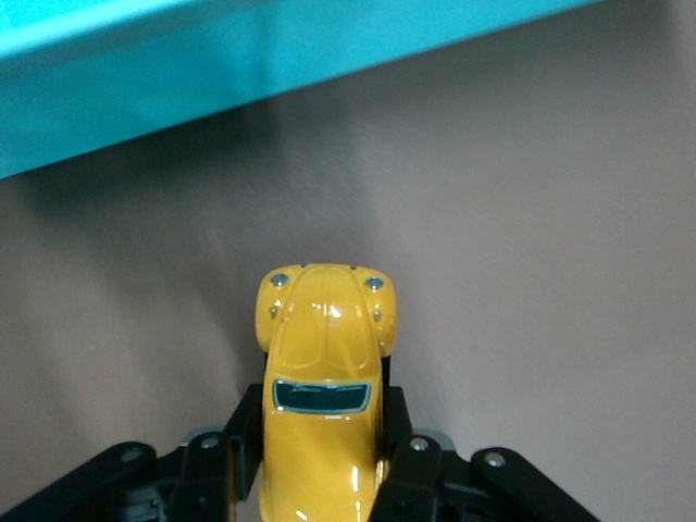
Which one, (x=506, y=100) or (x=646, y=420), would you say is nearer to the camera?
(x=506, y=100)

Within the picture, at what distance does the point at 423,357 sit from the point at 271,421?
89mm

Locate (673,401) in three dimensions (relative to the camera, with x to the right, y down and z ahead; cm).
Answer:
(16.0, 6.7, 20.7)

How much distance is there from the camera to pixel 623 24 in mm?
179

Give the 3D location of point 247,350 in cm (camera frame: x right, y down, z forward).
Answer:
(-4.6, 3.8, 18.8)

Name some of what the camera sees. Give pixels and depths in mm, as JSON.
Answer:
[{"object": "car", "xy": [324, 392], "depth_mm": 126}]

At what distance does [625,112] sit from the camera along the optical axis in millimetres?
184

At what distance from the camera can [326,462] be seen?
0.122 metres

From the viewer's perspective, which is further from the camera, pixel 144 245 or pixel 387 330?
pixel 144 245

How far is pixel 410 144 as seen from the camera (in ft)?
0.588

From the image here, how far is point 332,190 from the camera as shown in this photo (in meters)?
0.180

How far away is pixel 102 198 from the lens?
0.174 metres

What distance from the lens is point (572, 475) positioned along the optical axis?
0.209m

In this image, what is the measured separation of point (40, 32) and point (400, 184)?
0.420 feet

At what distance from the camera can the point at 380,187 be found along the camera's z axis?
181 mm

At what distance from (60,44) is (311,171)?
9.9 centimetres

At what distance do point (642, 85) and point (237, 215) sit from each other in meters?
0.185
